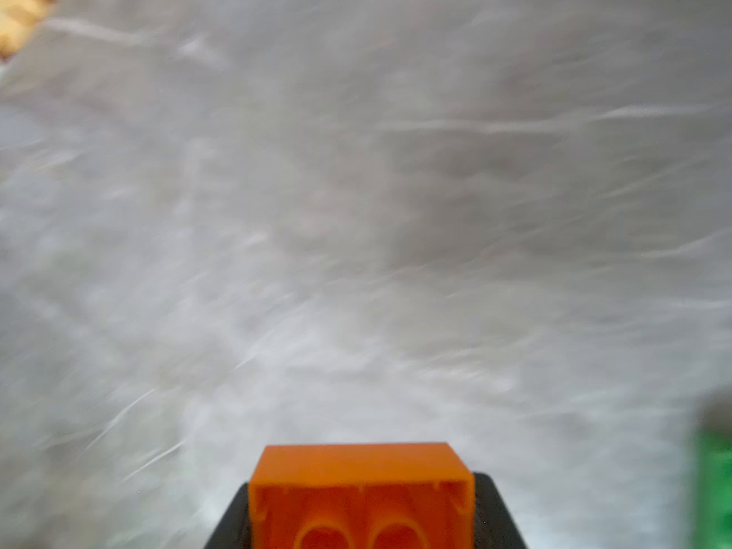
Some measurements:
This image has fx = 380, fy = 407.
Q: Compute the depth of pixel (118,195) in camera coordinates. Give it in meters. Format: JSON
A: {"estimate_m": 0.255}
Q: What's the camera's distance to pixel (448,123), in meters? Format: JSON
A: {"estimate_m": 0.179}
Q: Measure pixel (553,366) to pixel (448,123), straight line. Give it in meters. Format: JSON
A: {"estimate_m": 0.109}
Q: Which of pixel (196,467) and pixel (553,366) is at the greater distance from the camera? Format: JSON
A: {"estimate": "pixel (196,467)"}
Q: Along the viewing direction, how far away is pixel (433,229), in meters? Format: JSON
A: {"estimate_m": 0.180}
Q: Measure how far pixel (433,229) and pixel (352,402) are from each other. Give it in meters. Format: JSON
A: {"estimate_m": 0.090}
Q: Can you measure pixel (129,199) to pixel (118,195), in meters? Format: JSON
A: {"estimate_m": 0.012}
Q: is pixel (352,402) behind pixel (129,199) depth-wise
Format: JSON
A: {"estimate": false}
